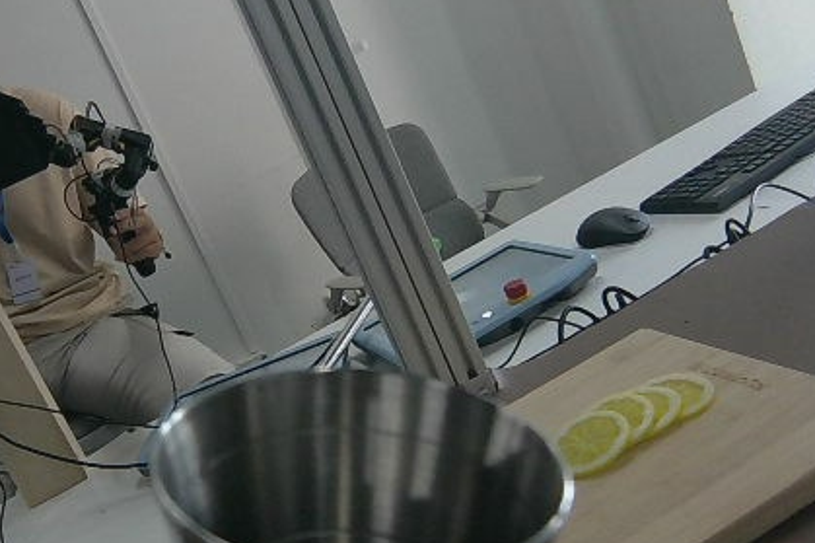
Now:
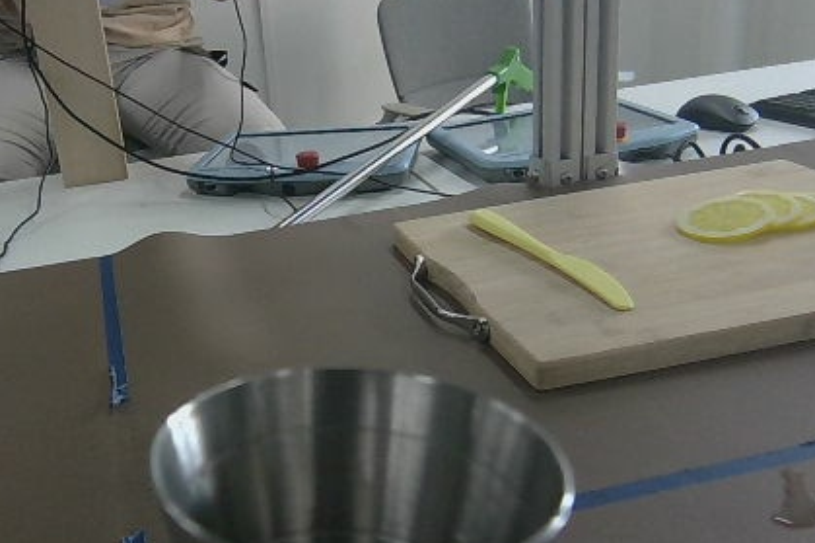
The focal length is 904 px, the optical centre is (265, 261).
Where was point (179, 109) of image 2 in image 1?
[125, 379]
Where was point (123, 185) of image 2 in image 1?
[83, 489]
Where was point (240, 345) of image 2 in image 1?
out of view
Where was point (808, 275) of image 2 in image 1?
[669, 503]
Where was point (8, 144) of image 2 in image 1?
out of view
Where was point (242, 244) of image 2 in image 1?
out of view
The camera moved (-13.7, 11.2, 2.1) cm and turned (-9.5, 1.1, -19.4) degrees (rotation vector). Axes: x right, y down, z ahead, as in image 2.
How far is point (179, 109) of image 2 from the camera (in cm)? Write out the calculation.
In image 1: (125, 379)
Lens distortion: small
Corrected for the turn = (125, 379) rotated by (9.5, -1.1, 19.4) degrees = (102, 175)
Shift in x = 102 - 179 = -77 px
Pixels from centre = 102 - 265 = -163 px
Depth = (focal length * move right - pixels from centre * move ahead) / shift = (904 * (-13.7) - (-163) * 2.1) / (-77) = (-12384.8 - (-342.3)) / (-77) = -12042.5 / (-77) = 156.4 cm
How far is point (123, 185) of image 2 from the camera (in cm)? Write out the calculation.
In image 1: (83, 489)
Lens distortion: small
Corrected for the turn = (83, 489) rotated by (9.5, -1.1, 19.4) degrees = (30, 264)
Shift in x = 30 - 123 = -93 px
Pixels from centre = 30 - 265 = -235 px
Depth = (focal length * move right - pixels from centre * move ahead) / shift = (904 * (-13.7) - (-235) * 2.1) / (-93) = (-12384.8 - (-493.5)) / (-93) = -11891.3 / (-93) = 127.9 cm
